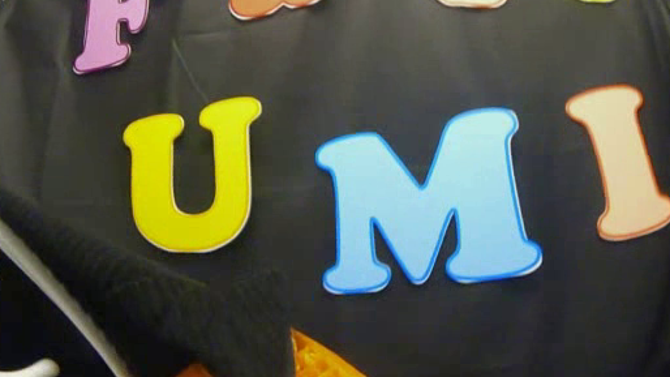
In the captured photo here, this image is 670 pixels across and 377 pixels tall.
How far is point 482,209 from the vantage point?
592 mm

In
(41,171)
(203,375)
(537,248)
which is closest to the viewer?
(203,375)

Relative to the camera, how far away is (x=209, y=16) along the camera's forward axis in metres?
0.776

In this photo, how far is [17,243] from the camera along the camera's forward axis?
0.112 metres

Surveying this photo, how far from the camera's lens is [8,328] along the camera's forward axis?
0.404 ft

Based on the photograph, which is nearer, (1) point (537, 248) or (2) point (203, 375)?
(2) point (203, 375)

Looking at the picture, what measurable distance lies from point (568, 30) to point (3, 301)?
0.861 meters

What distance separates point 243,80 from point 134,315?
2.201 ft

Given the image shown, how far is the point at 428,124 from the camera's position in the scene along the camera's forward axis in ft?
2.108

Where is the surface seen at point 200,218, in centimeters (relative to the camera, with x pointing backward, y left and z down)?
(-65.6, 21.9, 5.9)

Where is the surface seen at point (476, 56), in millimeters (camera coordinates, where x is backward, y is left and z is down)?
(-660, -252, -250)

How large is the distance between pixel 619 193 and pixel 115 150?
896 mm

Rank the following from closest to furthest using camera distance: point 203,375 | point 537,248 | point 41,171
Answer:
point 203,375 < point 537,248 < point 41,171

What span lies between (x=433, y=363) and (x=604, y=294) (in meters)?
0.286

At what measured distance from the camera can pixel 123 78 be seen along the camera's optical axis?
763 mm

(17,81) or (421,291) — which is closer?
(421,291)

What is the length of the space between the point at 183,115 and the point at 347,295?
459mm

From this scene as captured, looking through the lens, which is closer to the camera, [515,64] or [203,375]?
[203,375]

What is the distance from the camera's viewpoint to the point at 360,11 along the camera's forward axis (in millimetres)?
724

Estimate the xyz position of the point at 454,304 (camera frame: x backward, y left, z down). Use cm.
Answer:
(-56.0, -17.4, 18.9)

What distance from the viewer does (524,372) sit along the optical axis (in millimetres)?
514

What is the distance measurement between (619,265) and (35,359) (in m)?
0.698

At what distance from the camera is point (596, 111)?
59.2cm
